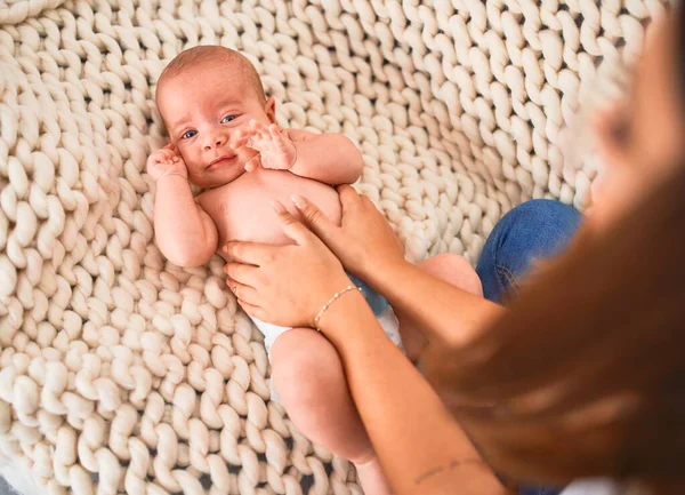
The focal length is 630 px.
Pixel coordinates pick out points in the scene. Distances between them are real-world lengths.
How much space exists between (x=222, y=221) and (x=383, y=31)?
0.44 meters

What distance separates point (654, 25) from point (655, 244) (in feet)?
2.26

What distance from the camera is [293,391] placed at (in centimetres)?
70

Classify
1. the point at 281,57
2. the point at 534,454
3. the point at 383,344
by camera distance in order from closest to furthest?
the point at 534,454
the point at 383,344
the point at 281,57

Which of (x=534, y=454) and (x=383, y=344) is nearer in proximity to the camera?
(x=534, y=454)

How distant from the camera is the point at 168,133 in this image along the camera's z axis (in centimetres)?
97

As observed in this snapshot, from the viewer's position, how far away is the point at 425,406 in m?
0.66

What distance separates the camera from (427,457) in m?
0.61

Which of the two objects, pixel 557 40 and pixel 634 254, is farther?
pixel 557 40

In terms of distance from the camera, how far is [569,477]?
38cm

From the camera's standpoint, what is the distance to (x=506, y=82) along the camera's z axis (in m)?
0.99

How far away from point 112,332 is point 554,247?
614 mm

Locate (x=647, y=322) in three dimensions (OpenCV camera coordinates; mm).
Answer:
(154, 38, 316)

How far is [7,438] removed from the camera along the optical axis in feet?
2.25

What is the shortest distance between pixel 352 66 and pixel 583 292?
0.84m

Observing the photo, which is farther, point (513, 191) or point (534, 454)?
point (513, 191)

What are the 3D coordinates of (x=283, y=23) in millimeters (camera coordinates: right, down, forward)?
(-100, -380, 1063)

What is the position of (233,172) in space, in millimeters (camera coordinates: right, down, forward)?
(-162, -112, 928)

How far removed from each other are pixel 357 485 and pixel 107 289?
0.41 meters

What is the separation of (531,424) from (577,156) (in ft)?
0.62

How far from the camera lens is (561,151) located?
987 mm

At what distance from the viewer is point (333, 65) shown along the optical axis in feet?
3.61

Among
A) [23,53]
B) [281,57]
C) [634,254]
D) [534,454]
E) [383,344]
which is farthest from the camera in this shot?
[281,57]
